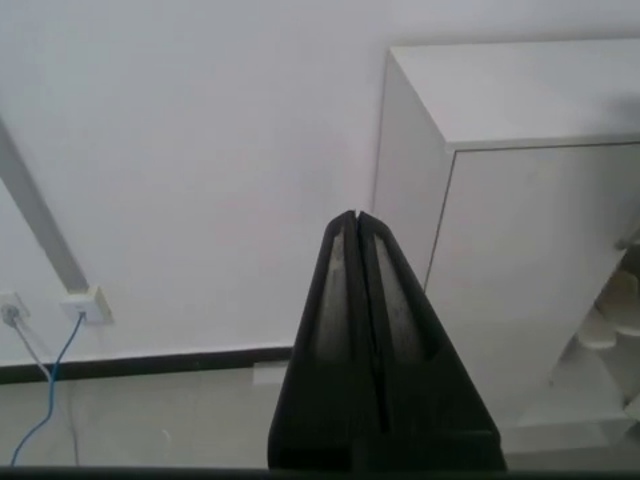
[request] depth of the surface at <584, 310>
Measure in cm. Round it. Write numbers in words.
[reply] Sixty centimetres.
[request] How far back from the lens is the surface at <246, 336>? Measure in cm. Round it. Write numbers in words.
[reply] One hundred two centimetres.
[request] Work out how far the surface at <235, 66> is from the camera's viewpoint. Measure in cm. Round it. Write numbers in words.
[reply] Sixty-two centimetres.
